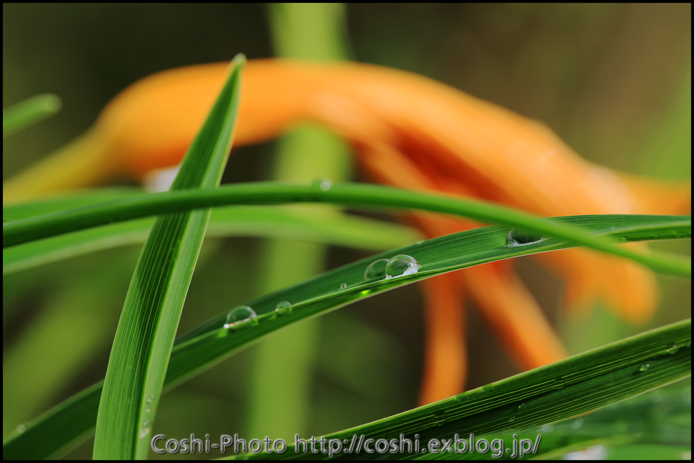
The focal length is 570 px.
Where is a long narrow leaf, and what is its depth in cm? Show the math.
Position in the image: (323, 196)
Opposite edges: (3, 225), (688, 264)
Apparent size = √((688 − 3)² + (264 − 225)²) = 686 px
True size ≈ 8.5 cm
Depth = focal length × true size ÷ apparent size = 570 × 8.5 ÷ 686 = 7.1 cm
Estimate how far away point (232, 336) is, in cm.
8.5
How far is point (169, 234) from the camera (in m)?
0.082
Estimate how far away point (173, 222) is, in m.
0.083
